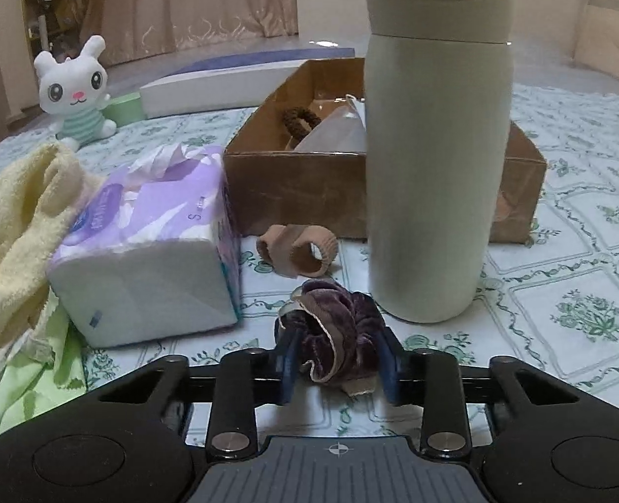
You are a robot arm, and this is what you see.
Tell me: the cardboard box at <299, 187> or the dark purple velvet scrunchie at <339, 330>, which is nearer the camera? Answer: The dark purple velvet scrunchie.
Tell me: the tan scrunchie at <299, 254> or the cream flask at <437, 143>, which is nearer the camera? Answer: The cream flask.
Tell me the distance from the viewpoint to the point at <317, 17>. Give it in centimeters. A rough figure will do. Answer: ~116 cm.
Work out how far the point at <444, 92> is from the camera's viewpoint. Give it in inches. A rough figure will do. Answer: ~5 in.
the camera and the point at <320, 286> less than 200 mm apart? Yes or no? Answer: Yes.
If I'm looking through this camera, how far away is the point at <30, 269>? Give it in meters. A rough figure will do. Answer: ~0.18 m.
